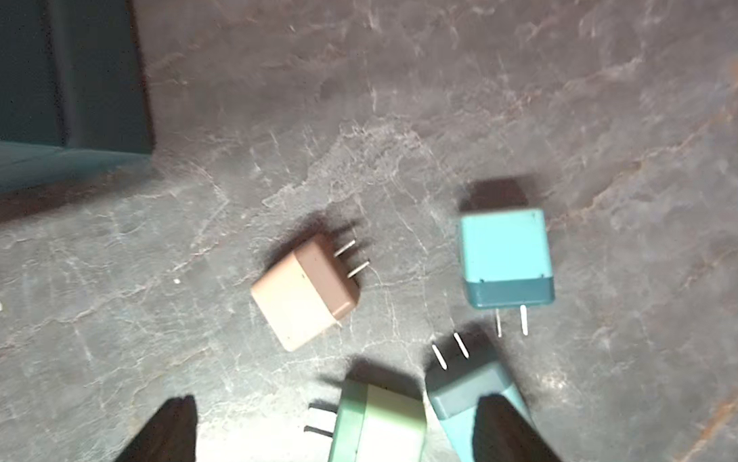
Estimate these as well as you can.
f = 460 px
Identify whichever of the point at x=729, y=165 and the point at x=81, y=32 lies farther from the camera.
the point at x=729, y=165
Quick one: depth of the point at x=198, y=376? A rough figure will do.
28 cm
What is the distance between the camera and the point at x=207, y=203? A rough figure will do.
27 cm
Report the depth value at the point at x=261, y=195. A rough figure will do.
27 cm
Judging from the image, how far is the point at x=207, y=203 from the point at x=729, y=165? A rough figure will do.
28 cm
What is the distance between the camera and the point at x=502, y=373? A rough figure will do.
24 cm
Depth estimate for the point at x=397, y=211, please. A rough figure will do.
26 cm
